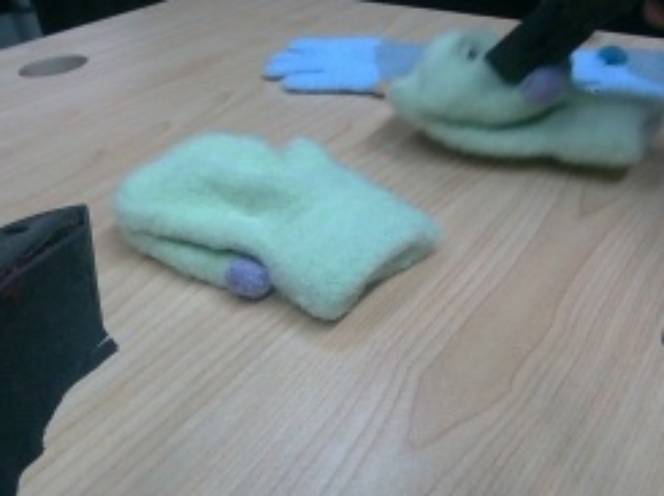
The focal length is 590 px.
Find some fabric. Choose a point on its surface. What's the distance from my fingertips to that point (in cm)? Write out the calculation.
Where the fingertips would meet: pixel (378, 250), depth ≈ 11.4 cm
Fabric: pixel (237, 204), depth ≈ 22.1 cm
Ahead = object depth - fingertip depth = 22.1 - 11.4 = 10.7 cm
Right of the fingertips ≈ -4.4 cm
Down from the fingertips ≈ -1.0 cm
Distance = √(ahead² + right² + down²) = √(10.7² + (-4.4)² + (-1.0)²) = 11.6 cm
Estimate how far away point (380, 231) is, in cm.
20.1
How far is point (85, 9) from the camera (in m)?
1.621
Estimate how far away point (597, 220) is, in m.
0.228
